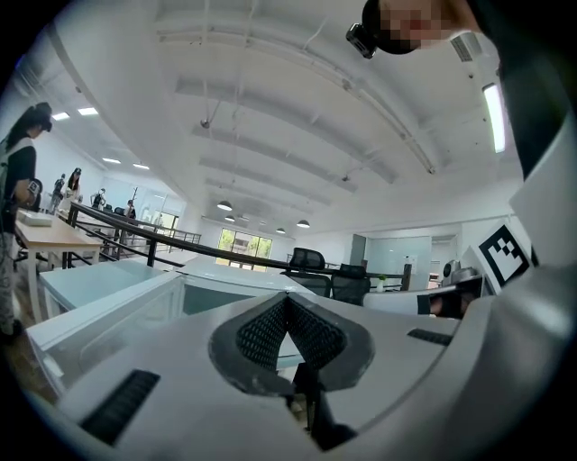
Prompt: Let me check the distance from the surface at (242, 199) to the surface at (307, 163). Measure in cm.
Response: 345.4 cm

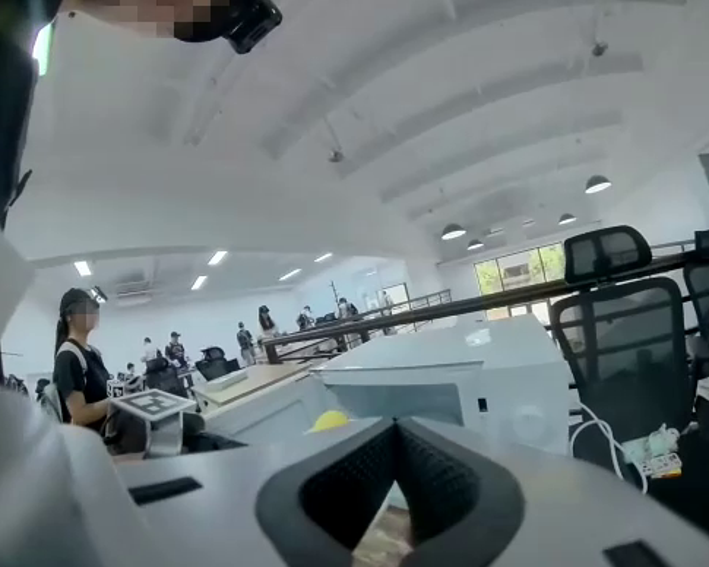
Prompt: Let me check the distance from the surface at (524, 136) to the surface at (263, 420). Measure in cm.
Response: 509.3 cm

